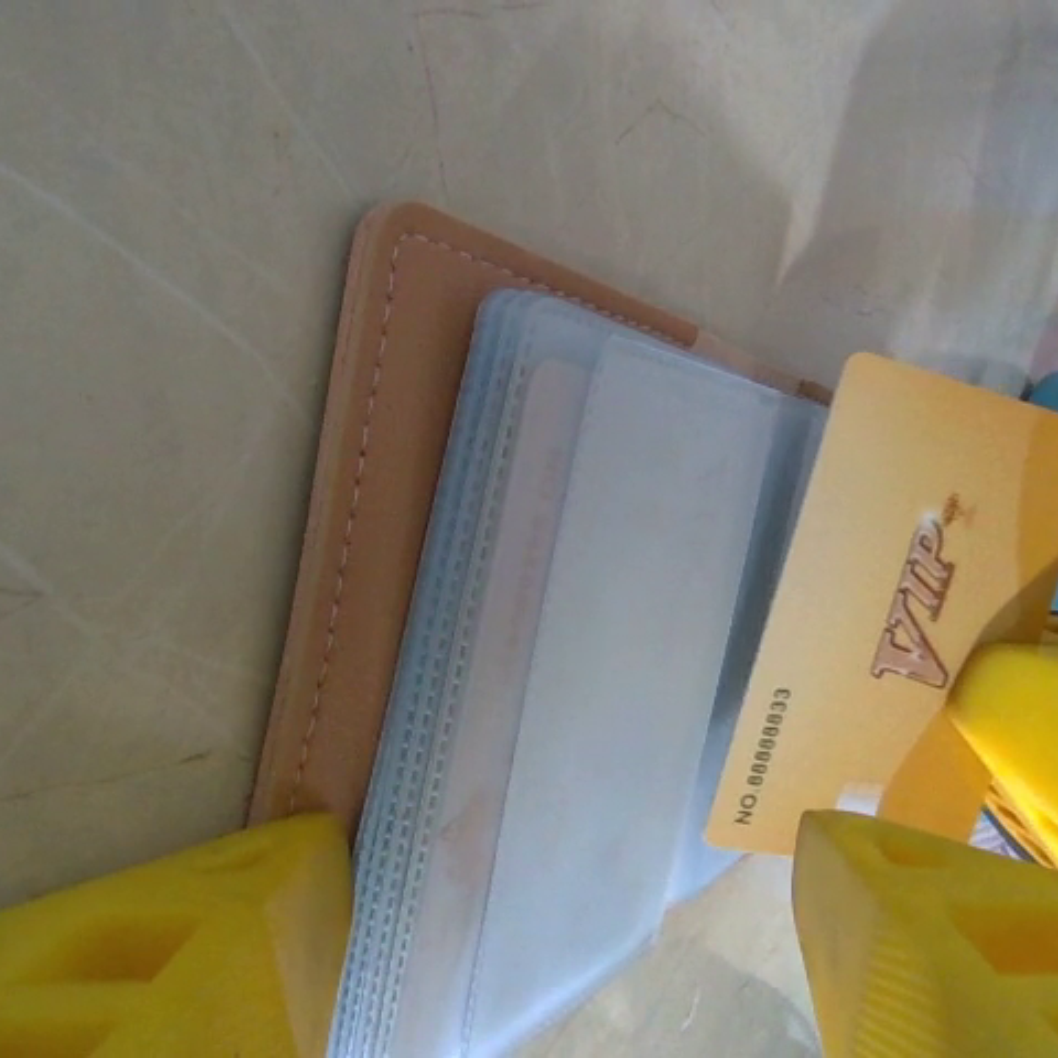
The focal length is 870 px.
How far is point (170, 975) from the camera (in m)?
0.060
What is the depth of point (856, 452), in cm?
13.6
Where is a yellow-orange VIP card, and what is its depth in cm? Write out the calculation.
Pixel: (951, 490)
Opposite edges: (848, 798), (980, 392)
Size in pixels = √((980 − 848)² + (798 − 392)²) = 427 px
True size ≈ 7.3 cm
Depth = focal length × true size / size in pixels = 870 × 7.3 / 427 = 14.9 cm
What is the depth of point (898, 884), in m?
0.072
